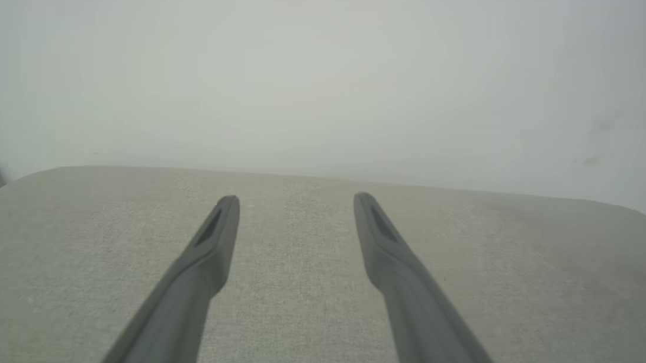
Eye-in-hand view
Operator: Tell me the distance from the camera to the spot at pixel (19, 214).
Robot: Roughly 31.1 centimeters from the viewpoint.
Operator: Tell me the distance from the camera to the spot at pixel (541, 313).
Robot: Roughly 27.4 centimeters from the viewpoint.
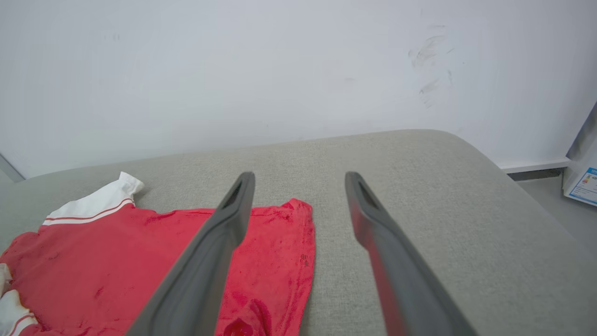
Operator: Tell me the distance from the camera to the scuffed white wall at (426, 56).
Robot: Roughly 55.2 centimeters from the viewpoint.
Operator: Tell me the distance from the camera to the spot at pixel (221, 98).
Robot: Roughly 61.3 centimeters from the viewpoint.
